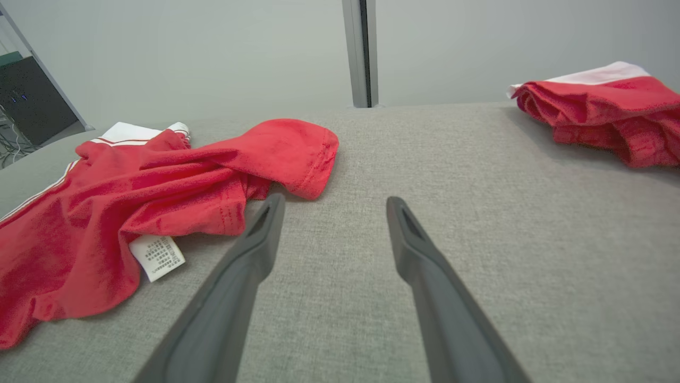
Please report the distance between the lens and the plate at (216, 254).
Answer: There isn't a plate in this view.
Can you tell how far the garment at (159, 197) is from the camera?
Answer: Roughly 0.170 meters.
